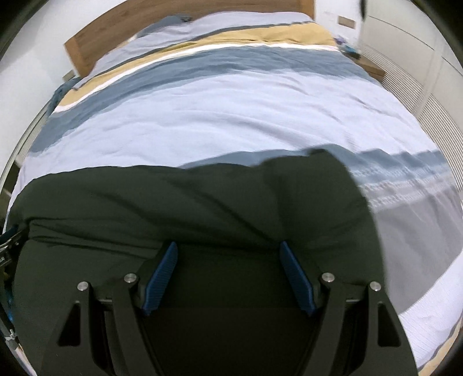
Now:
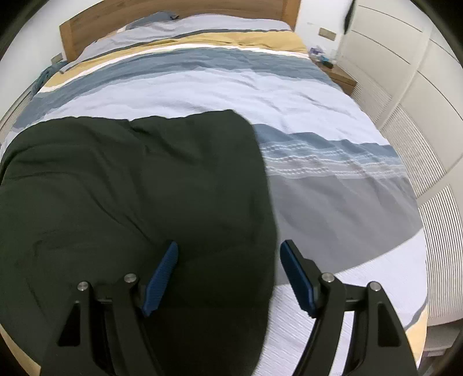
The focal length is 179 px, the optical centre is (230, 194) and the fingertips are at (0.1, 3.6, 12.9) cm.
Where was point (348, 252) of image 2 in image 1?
[415, 288]
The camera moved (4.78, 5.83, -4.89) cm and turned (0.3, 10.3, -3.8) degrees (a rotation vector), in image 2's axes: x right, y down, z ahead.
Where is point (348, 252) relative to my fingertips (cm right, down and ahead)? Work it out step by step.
Same point in image 1: (415, 288)
Lens distortion: too large to triangulate
Depth ≈ 19.5 cm
Right of the camera ≈ 16.1 cm
Down from the camera ≈ 7.9 cm
From the fingertips = (right, down, depth) - fingertips = (16.1, 7.9, 19.5) - (0.1, 3.6, 12.9) = (16.0, 4.3, 6.6) cm
If I closed now, would that point be between the fingertips? no
